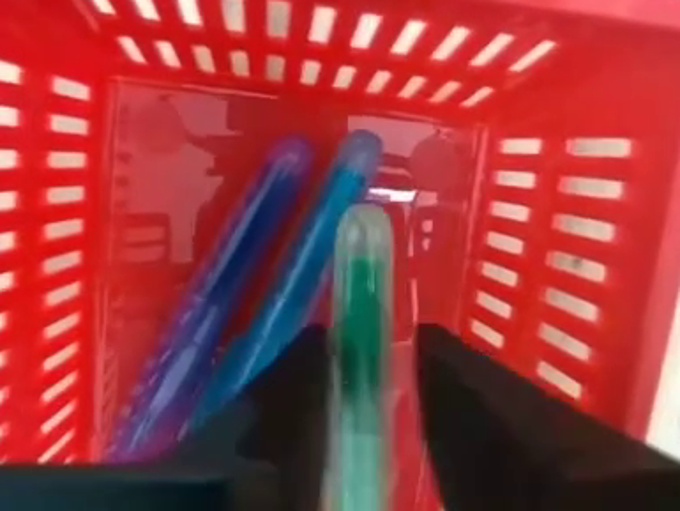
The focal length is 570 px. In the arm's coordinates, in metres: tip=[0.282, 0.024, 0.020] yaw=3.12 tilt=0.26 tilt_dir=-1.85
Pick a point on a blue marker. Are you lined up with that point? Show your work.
Blue marker: at (297, 285)
Spot straight below the gripper: (377, 355)
Error right in the picture ~ -0.014 m
Error up in the picture ~ 0.011 m
Picture right, in the arm's axes = (cos(yaw), sin(yaw)) = (cos(3.12), sin(3.12)) = (-1.000, 0.022)
Picture up, in the arm's axes = (-sin(yaw), cos(yaw)) = (-0.022, -1.000)
Move = error right * picture right + error up * picture up = -0.014 * (-1.000, 0.022) + 0.011 * (-0.022, -1.000) = (0.014, -0.011) m
Target = tip + move = (0.282, 0.024) + (0.014, -0.011) = (0.296, 0.013) m
Distance to move = sqrt(0.014**2 + (-0.011)**2) = 0.018 m
Lined up (within 0.02 m)? 0.018 < 0.02, so yes
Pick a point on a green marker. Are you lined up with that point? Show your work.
Green marker: at (373, 343)
Spot straight below the gripper: (377, 355)
Error right in the picture ~ -0.001 m
Error up in the picture ~ 0.002 m
Picture right, in the arm's axes = (cos(yaw), sin(yaw)) = (cos(3.12), sin(3.12)) = (-1.000, 0.022)
Picture up, in the arm's axes = (-sin(yaw), cos(yaw)) = (-0.022, -1.000)
Move = error right * picture right + error up * picture up = -0.001 * (-1.000, 0.022) + 0.002 * (-0.022, -1.000) = (0.001, -0.002) m
Target = tip + move = (0.282, 0.024) + (0.001, -0.002) = (0.283, 0.022) m
Distance to move = sqrt(0.001**2 + (-0.002)**2) = 0.002 m
Lined up (within 0.02 m)? 0.002 < 0.02, so yes
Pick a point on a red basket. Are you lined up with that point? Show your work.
Red basket: at (534, 82)
Spot straight below the gripper: (377, 355)
Error right in the picture ~ 0.028 m
Error up in the picture ~ 0.051 m
Picture right, in the arm's axes = (cos(yaw), sin(yaw)) = (cos(3.12), sin(3.12)) = (-1.000, 0.022)
Picture up, in the arm's axes = (-sin(yaw), cos(yaw)) = (-0.022, -1.000)
Move = error right * picture right + error up * picture up = 0.028 * (-1.000, 0.022) + 0.051 * (-0.022, -1.000) = (-0.029, -0.050) m
Target = tip + move = (0.282, 0.024) + (-0.029, -0.050) = (0.253, -0.026) m
Distance to move = sqrt((-0.029)**2 + (-0.050)**2) = 0.058 m
Lined up (within 0.02 m)? 0.058 >= 0.02, so no
